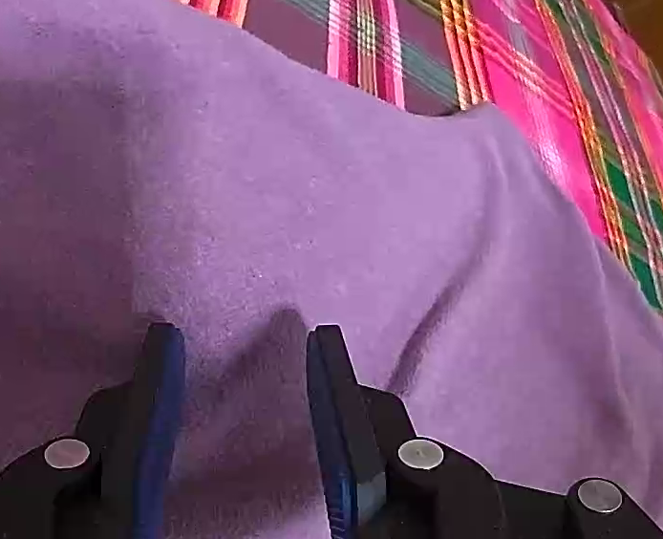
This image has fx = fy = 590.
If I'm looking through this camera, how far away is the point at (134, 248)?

4.8 in

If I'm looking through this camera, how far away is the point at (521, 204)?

8.8 in

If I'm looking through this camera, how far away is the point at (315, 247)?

6.1 in

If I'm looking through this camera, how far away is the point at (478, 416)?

7.0 in

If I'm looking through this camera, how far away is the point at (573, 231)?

9.3 in

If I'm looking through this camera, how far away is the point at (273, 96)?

6.2 in

